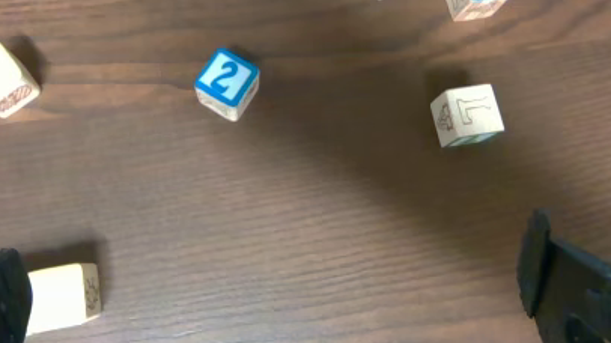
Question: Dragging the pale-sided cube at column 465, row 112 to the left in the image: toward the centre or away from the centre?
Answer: toward the centre

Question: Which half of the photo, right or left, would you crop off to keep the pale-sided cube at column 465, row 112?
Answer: left

